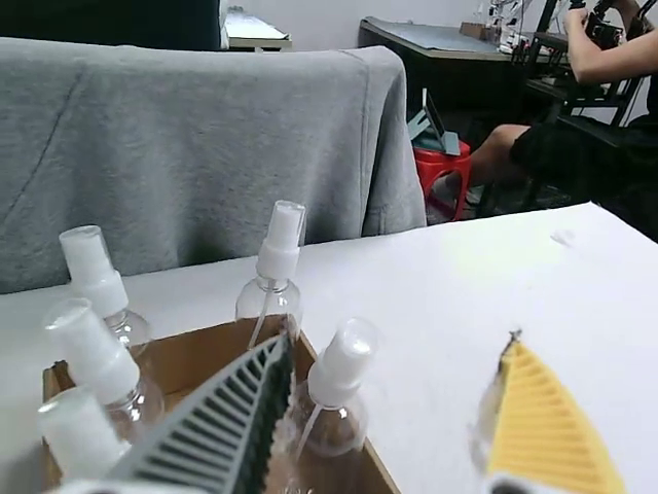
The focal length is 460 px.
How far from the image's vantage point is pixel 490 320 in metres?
0.42

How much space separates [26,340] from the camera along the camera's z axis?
14.27 inches

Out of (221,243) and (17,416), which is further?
(221,243)

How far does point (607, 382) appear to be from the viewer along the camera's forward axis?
377 millimetres

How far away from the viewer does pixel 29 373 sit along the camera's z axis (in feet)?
1.11

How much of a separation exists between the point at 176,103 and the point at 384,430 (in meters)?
0.29

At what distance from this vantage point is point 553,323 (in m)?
0.42

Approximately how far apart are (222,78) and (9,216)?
0.666 ft

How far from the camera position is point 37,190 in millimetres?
369

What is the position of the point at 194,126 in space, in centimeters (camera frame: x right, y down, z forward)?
(-11.5, -10.1, 38.6)

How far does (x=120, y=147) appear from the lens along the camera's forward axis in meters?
0.37

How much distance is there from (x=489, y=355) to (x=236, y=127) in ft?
0.95

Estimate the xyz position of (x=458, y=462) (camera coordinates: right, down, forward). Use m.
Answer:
(0.082, 0.141, 0.306)

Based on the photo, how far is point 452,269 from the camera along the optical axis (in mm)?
480

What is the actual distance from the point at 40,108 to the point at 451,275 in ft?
1.25

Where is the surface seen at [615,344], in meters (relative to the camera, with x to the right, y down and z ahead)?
(0.250, 0.085, 0.413)

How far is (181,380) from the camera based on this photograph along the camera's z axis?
0.32 m

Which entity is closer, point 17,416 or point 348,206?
point 17,416

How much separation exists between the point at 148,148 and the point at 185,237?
9.9 centimetres

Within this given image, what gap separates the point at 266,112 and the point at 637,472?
0.39 meters
